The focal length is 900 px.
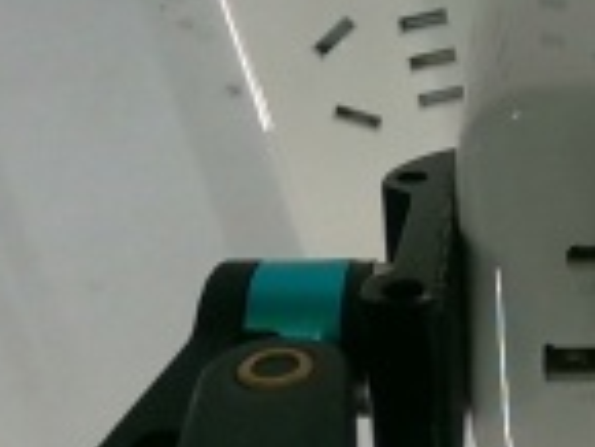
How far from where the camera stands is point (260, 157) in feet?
0.611

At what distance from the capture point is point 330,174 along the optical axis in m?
0.153

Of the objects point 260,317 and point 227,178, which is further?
point 227,178

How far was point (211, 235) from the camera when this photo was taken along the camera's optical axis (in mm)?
196

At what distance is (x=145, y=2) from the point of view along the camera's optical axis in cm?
17.6

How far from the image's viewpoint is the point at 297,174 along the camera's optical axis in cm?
15.4

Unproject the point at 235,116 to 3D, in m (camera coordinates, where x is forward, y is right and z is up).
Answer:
(0.183, -0.011, 0.021)

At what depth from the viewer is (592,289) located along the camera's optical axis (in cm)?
8.9

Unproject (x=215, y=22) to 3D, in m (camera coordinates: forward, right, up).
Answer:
(0.176, -0.014, 0.038)

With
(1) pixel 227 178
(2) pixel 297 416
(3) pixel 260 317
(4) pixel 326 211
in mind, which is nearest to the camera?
(2) pixel 297 416

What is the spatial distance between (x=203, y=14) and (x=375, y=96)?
45 millimetres

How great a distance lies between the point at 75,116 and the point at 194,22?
3.2 cm

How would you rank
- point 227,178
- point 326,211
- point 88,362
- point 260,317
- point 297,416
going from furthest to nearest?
point 88,362 > point 227,178 > point 326,211 > point 260,317 > point 297,416

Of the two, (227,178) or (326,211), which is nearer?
(326,211)

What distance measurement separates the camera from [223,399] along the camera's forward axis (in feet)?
0.238

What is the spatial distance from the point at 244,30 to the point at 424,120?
32mm

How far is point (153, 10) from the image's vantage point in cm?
17.7

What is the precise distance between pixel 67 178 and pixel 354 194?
0.226 ft

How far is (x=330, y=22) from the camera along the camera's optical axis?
0.467 ft

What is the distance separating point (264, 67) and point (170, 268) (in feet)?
0.221

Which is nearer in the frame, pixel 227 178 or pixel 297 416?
pixel 297 416

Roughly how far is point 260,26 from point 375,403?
7.8cm

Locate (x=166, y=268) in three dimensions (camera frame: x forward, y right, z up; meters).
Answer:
(0.201, -0.026, -0.010)
